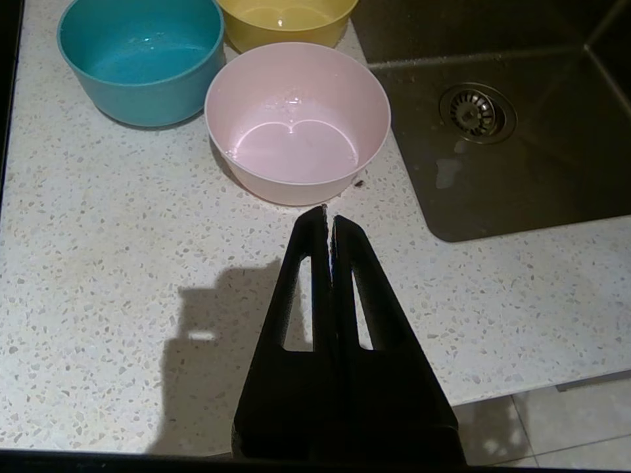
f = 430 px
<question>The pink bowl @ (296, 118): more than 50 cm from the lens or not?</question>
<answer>No.</answer>
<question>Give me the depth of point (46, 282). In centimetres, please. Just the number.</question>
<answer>25.3</answer>
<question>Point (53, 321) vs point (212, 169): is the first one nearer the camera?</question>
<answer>Yes.</answer>
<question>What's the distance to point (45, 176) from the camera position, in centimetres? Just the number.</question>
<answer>28.1</answer>
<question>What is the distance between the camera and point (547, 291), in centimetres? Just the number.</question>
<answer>29.2</answer>
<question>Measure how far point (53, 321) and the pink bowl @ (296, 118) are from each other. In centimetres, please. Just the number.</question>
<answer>21.8</answer>
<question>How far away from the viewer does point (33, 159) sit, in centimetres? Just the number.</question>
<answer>28.6</answer>
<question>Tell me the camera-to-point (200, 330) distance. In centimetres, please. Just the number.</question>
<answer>25.4</answer>
